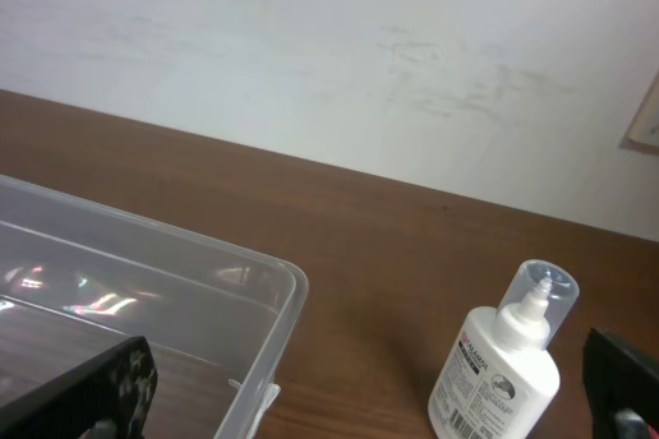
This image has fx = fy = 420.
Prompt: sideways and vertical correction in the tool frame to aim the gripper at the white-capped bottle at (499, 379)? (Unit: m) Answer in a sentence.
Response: To line the gripper up with the white-capped bottle at (499, 379) in its own frame, it should move 0.078 metres right and 0.103 metres down.

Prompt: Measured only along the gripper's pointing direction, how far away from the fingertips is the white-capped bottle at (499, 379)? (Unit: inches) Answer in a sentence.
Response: The axial distance from the jaws to the white-capped bottle at (499, 379) is 3.6 inches.

